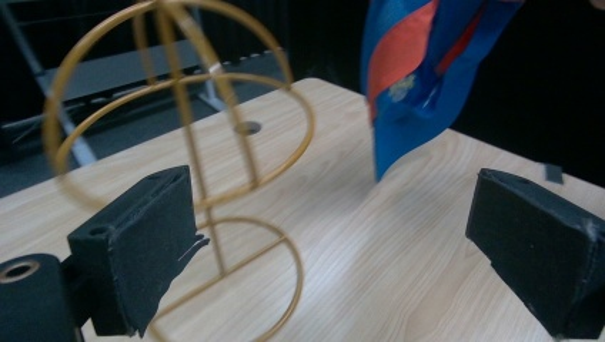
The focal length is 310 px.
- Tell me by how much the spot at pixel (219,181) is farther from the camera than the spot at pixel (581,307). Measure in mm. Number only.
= 373
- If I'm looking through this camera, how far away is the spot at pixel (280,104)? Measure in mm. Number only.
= 618
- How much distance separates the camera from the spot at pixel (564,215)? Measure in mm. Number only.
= 66
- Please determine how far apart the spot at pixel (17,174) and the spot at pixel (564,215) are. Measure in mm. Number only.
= 1901
